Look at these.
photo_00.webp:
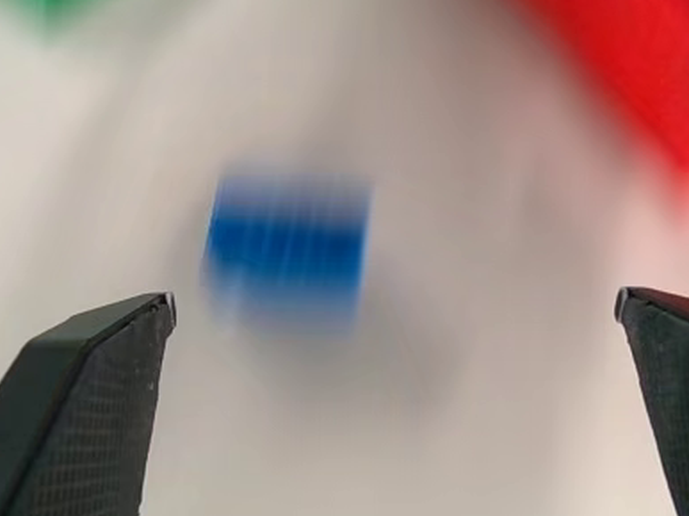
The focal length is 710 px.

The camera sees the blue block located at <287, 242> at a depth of 15.2 centimetres.
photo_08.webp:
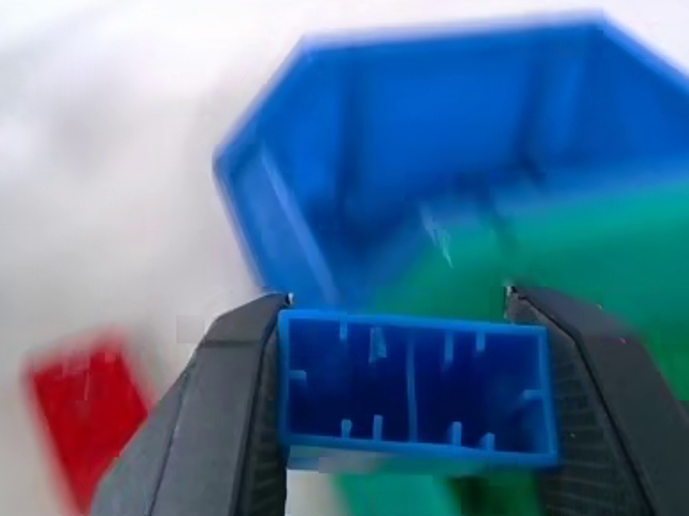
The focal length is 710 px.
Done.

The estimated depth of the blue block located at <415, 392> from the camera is 8.3 centimetres.
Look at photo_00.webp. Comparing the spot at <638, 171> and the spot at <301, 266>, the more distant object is the spot at <638, 171>.
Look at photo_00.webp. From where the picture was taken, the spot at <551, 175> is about 18.3 centimetres away.
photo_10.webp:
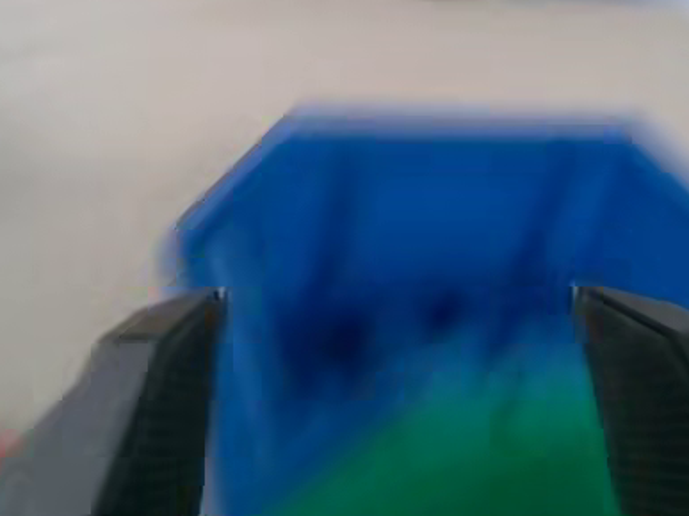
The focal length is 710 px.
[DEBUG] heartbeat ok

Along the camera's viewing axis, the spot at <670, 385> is 7.2 centimetres out.
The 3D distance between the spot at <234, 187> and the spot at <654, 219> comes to 15.5 centimetres.
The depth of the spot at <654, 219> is 25.9 centimetres.
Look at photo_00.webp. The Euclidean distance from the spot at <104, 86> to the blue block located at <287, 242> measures 8.4 centimetres.
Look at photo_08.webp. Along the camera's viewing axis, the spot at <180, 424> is 6.8 centimetres out.
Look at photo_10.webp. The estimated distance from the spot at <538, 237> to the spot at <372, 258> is 7.6 centimetres.
